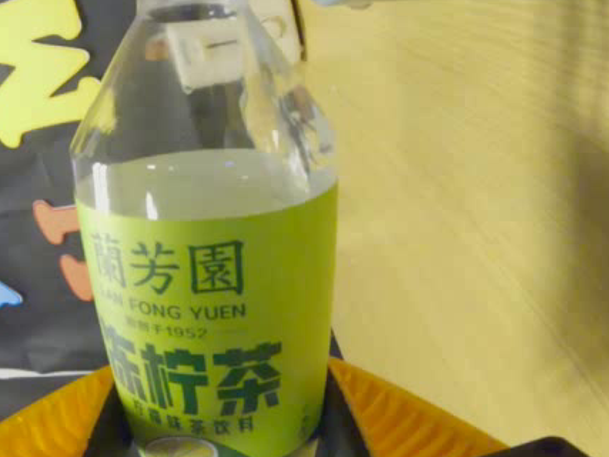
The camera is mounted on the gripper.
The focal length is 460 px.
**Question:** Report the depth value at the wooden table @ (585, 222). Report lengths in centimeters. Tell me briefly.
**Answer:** From the lens, the wooden table @ (585, 222) is about 17.4 cm away.

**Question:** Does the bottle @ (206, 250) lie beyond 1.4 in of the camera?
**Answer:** Yes

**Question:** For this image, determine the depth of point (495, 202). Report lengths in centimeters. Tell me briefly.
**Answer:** Measured from the camera, point (495, 202) is 26.6 cm away.

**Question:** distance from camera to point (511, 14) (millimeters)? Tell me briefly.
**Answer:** Point (511, 14) appears at a camera distance of 185 mm.

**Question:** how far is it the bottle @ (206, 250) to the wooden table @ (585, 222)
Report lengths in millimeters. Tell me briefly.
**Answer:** The bottle @ (206, 250) and the wooden table @ (585, 222) sit about 169 mm from each other.

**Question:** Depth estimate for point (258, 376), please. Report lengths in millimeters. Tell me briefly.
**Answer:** From where the picture was taken, point (258, 376) is about 97 mm away.

